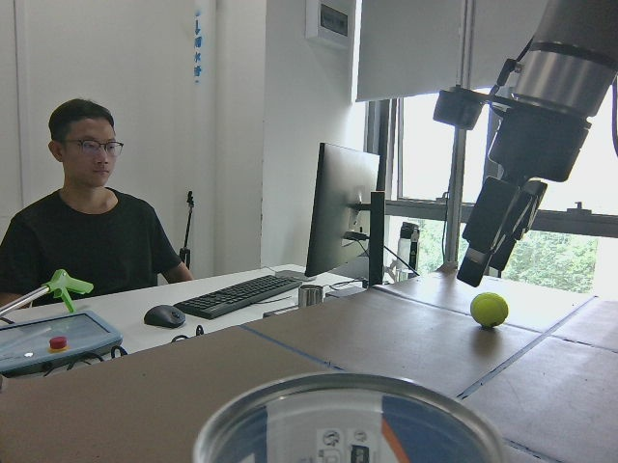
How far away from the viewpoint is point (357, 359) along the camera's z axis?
679mm

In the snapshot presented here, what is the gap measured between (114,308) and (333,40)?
6.770ft

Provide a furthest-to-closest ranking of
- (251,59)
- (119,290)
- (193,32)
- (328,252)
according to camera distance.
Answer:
(193,32) > (251,59) > (119,290) > (328,252)

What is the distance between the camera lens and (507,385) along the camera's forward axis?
24.06 inches

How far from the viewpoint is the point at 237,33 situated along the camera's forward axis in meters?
2.442

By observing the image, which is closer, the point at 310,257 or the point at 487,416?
the point at 487,416

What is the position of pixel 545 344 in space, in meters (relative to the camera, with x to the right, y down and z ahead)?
(0.403, 0.190, 0.767)

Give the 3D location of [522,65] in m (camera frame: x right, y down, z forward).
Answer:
(0.173, -0.137, 0.363)

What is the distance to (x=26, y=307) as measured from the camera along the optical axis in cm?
116.2

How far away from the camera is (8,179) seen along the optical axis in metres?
2.177

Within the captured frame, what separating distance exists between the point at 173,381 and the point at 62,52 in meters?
2.303

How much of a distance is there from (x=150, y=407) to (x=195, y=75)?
91.85 inches

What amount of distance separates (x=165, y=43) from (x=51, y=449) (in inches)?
105.03

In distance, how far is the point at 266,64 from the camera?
92.59 inches

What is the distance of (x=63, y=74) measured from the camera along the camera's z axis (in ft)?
7.537

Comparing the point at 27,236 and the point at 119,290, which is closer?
the point at 27,236

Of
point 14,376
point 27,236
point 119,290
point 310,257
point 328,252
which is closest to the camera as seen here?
point 14,376

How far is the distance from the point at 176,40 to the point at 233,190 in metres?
0.991

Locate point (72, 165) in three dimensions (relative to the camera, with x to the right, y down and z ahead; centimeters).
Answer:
(-72.4, -21.1, 137.4)

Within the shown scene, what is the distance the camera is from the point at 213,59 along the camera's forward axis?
2519 mm

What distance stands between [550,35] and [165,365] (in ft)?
1.940

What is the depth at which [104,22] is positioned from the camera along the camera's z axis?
240.6 cm

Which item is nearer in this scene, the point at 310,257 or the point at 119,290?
the point at 310,257
